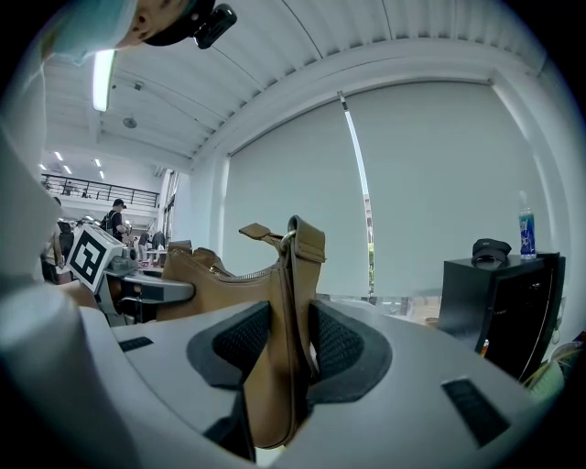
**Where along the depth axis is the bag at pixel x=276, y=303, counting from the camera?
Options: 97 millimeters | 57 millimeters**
97 millimeters

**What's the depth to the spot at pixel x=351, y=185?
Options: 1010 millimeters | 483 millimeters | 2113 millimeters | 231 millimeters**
1010 millimeters

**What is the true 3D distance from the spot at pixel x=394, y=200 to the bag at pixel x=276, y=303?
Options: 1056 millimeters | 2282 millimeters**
1056 millimeters

